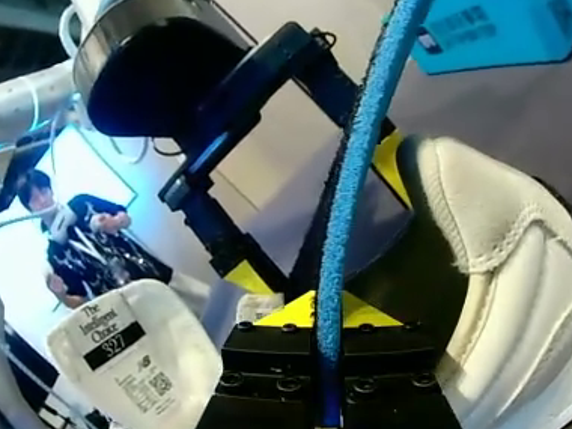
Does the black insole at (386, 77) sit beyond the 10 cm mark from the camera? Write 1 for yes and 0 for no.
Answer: 0
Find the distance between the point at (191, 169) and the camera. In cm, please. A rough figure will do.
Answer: 18
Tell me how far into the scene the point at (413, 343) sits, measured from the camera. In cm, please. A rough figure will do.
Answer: 8
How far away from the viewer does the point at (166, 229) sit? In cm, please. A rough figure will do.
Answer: 188
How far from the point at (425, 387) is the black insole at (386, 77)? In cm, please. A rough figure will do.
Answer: 8
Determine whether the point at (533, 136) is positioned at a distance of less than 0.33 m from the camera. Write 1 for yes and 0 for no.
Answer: 1
